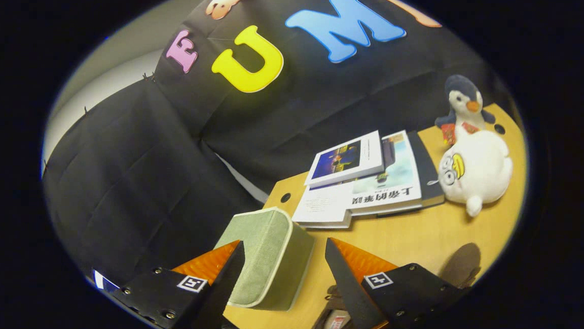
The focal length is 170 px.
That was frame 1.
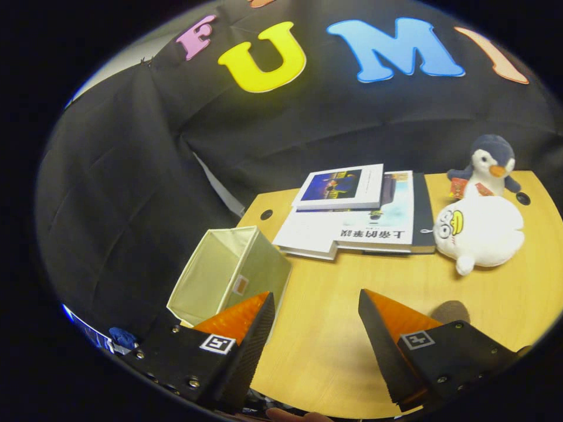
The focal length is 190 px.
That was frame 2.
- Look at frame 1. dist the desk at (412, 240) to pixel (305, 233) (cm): 27.0
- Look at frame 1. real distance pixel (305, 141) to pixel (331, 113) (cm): 19.5
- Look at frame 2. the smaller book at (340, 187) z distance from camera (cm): 47.9
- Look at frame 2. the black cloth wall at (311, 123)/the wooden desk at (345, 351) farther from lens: black cloth wall
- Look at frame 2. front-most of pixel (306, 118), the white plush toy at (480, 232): white plush toy at (480, 232)
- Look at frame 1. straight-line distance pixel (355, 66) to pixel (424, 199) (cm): 50.6
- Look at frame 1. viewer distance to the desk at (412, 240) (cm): 23.5
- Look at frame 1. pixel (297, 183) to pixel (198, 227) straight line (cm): 65.8
